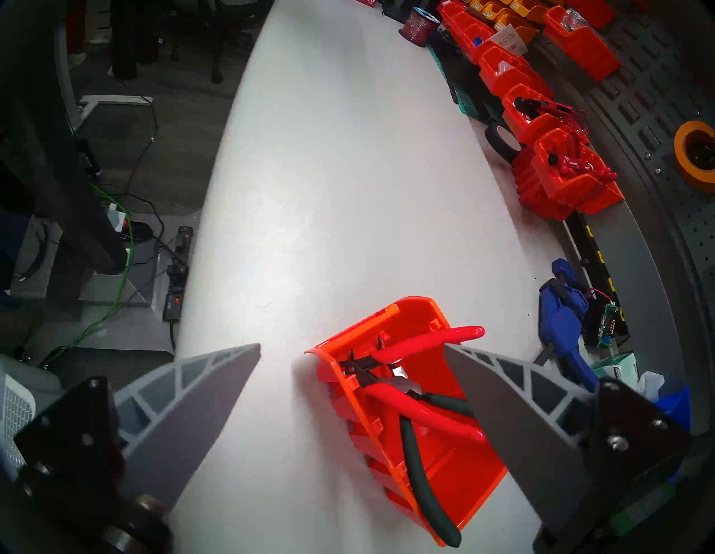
### In terms of depth, which comes first from the camera: the surface at (315, 180) or the red-handled flush cutters at (426, 413)?
The red-handled flush cutters at (426, 413).

### the depth at the red-orange storage box at (464, 475) (centimeters)?
20.1 cm.

### How far off is the dark-green-handled pliers at (413, 464) from whoever took this picture (centimeters)?
16.3 cm.

### How far away does the surface at (417, 367) sit from the point where this was shot (centimeters)?
25.2 cm.

### Tell me if the surface at (422, 136) is farther away than the surface at (161, 61).
No.

